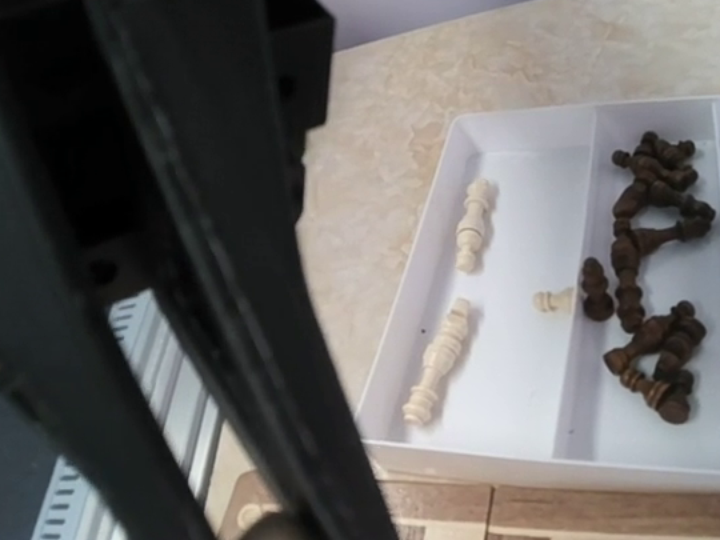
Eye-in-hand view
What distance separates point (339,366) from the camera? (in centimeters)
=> ~42.6 cm
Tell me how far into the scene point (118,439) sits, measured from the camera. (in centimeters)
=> ~6.5 cm
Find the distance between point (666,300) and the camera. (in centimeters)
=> ~36.8 cm
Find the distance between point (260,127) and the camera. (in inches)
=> ~3.0 in
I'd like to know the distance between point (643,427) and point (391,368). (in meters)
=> ~0.140 m
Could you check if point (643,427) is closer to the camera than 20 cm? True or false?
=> False
